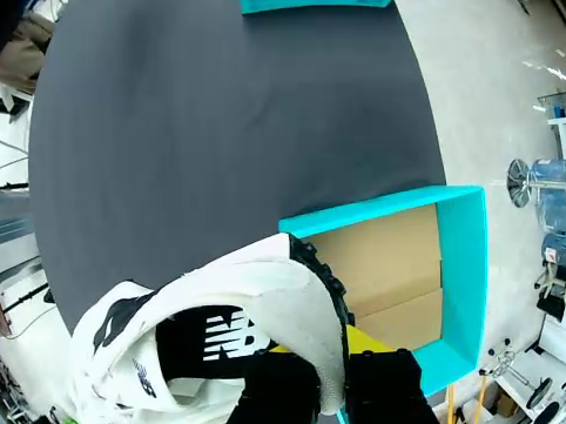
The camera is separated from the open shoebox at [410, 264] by 41.3 cm.
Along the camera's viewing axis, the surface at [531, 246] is 124.4 cm out.
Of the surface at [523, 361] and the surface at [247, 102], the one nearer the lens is the surface at [247, 102].
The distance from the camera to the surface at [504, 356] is 126.7 cm.
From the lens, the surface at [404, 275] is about 41.5 cm away.
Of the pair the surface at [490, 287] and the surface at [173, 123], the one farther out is the surface at [490, 287].
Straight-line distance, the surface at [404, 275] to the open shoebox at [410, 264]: 2.3 cm.
